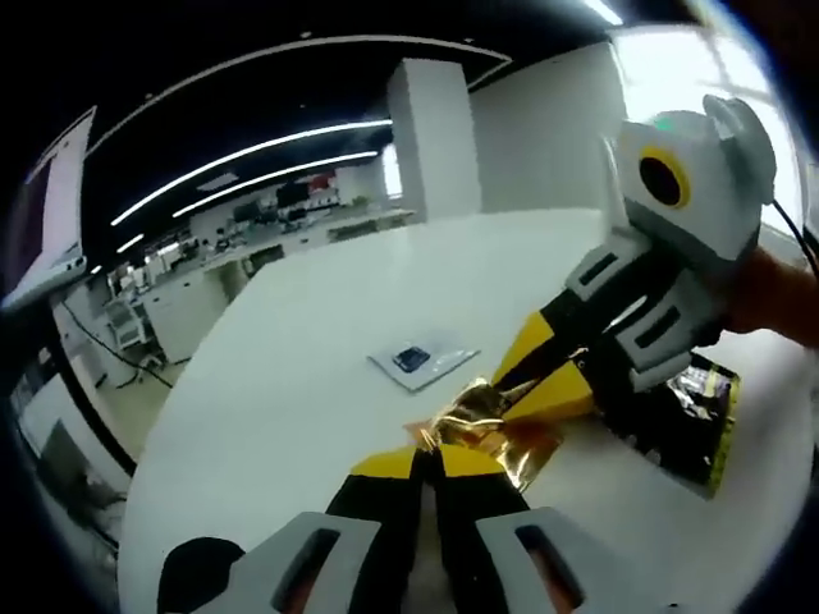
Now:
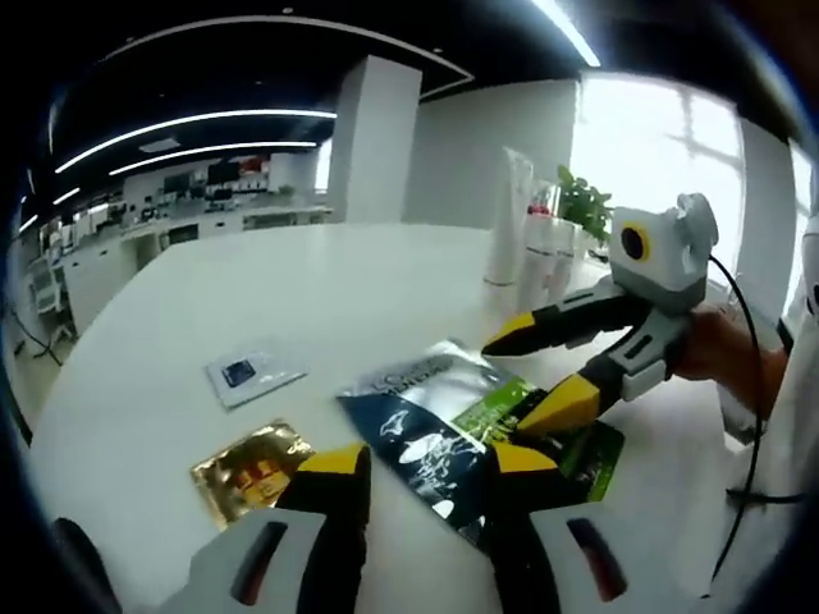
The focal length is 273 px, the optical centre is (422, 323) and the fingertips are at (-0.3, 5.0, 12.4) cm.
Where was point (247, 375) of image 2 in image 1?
[422, 359]
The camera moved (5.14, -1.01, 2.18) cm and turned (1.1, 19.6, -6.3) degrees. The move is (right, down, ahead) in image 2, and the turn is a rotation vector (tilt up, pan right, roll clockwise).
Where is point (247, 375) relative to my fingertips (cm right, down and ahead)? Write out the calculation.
Same point in image 1: (422, 359)
Lens distortion: too large to triangulate
Estimated depth ≈ 15.5 cm
Right of the camera ≈ -11.9 cm
Down from the camera ≈ 3.5 cm
Offset = (right, down, depth) − fingertips = (-11.9, 3.5, 15.5) − (-0.3, 5.0, 12.4) = (-11.6, -1.5, 3.1) cm
Is that point where the fingertips would close? no
